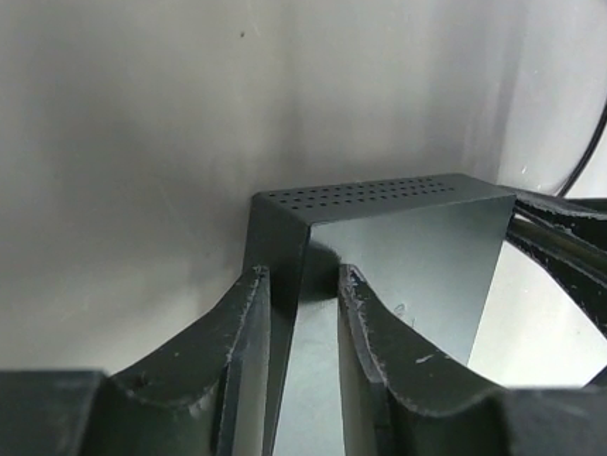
The point at (288, 410) and the point at (531, 417): which of them is farther from the lens?

The point at (288, 410).

Find the distance between the point at (524, 150) and the camera. Use centimetres.

Around 24.0 cm.

What's the depth to the point at (606, 140), in centimetres?

Around 29.4 cm.

Find the depth of the point at (491, 213). Use centimetres.

Around 19.1 cm.

Tell me the distance between the camera and the point at (174, 99). Use centimetres.

Around 12.5 cm.

What's the z-distance of the point at (381, 322) from the camera, in centimetres?

Around 10.3 cm.

